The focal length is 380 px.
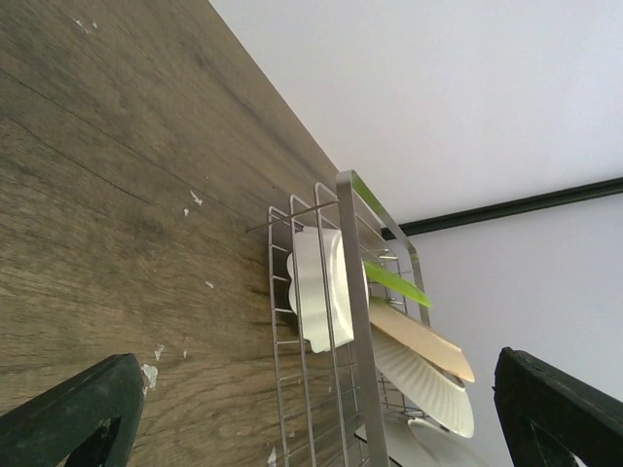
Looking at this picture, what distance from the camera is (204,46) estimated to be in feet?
1.23

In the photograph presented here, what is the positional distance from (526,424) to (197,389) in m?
0.23

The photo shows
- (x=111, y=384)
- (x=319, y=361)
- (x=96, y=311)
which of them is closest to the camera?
(x=111, y=384)

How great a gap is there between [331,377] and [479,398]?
533 millimetres

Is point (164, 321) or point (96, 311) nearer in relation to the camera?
point (96, 311)

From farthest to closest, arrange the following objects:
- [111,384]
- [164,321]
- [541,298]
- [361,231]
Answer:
[541,298] → [361,231] → [164,321] → [111,384]

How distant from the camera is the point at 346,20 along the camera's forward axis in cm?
43.6

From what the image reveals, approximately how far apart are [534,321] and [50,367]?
932mm

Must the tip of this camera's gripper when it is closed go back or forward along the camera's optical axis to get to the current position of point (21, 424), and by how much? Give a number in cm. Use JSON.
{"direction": "back", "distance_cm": 3.5}

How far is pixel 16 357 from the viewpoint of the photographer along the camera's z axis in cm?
16.6

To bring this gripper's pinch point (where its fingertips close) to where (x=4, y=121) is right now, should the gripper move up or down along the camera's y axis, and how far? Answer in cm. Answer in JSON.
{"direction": "up", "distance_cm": 9.1}

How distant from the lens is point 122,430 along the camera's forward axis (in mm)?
86

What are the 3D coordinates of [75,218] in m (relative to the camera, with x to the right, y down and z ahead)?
(-0.132, -0.010, 0.207)

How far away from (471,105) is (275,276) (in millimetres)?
420

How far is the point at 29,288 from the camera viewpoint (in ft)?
0.58

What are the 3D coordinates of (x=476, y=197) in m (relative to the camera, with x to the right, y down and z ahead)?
(0.384, -0.095, 0.908)

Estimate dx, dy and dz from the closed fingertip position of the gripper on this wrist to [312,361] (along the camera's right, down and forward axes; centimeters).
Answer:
(-0.4, 11.3, 35.7)

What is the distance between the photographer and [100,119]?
237mm

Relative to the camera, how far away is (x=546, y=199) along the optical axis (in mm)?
912

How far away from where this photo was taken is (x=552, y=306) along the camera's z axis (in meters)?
0.85

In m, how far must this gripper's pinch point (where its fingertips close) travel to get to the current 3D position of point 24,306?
0.16

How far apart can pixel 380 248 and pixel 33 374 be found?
2.748ft

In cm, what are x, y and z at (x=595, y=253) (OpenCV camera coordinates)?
(63.2, 3.7, 85.1)

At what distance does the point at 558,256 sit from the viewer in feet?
2.88

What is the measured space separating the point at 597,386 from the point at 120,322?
929mm

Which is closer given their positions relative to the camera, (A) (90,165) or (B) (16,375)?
(B) (16,375)

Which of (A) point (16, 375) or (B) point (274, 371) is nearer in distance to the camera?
(A) point (16, 375)
